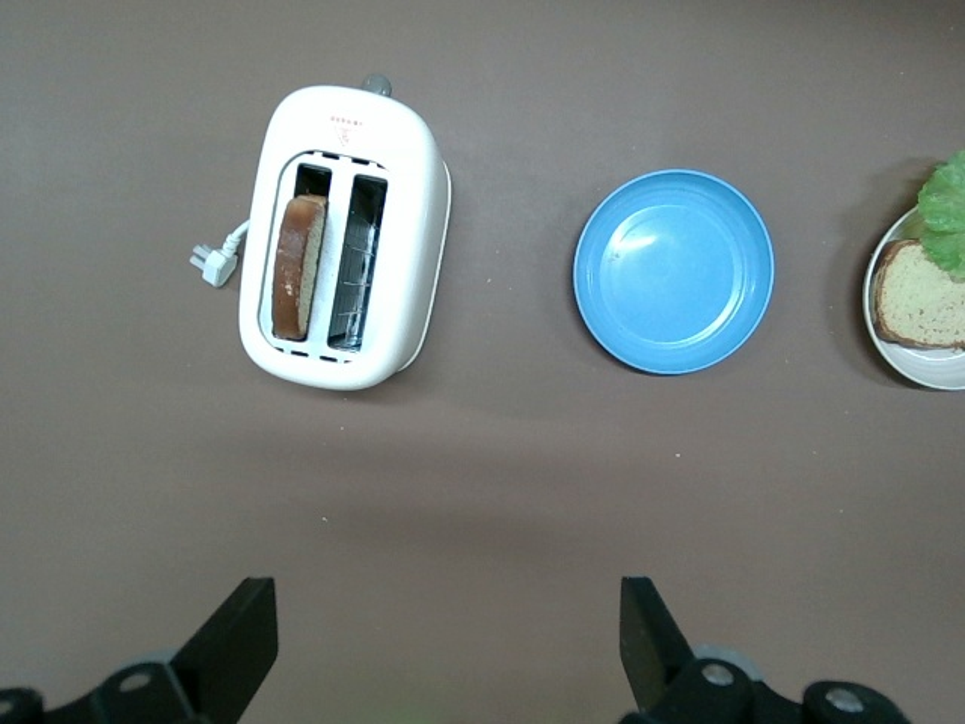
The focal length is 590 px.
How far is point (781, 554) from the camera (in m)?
0.635
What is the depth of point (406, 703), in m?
0.652
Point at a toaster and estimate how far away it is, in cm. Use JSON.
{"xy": [350, 151], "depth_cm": 42.1}
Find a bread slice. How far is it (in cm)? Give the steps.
Pixel: (303, 225)
Endpoints: (284, 339), (307, 194)
Apparent size = √((307 − 284)² + (339 − 194)²) = 147 px
True size ≈ 10.3 cm
Distance from the camera = focal length × true size / apparent size = 590 × 10.3 / 147 = 41.3 cm
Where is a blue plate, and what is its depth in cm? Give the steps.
Pixel: (674, 255)
Endpoints: (673, 169), (673, 373)
Apparent size = 373 − 169 = 204 px
True size ≈ 19.9 cm
Distance from the camera = focal length × true size / apparent size = 590 × 19.9 / 204 = 57.6 cm
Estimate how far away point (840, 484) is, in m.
0.626
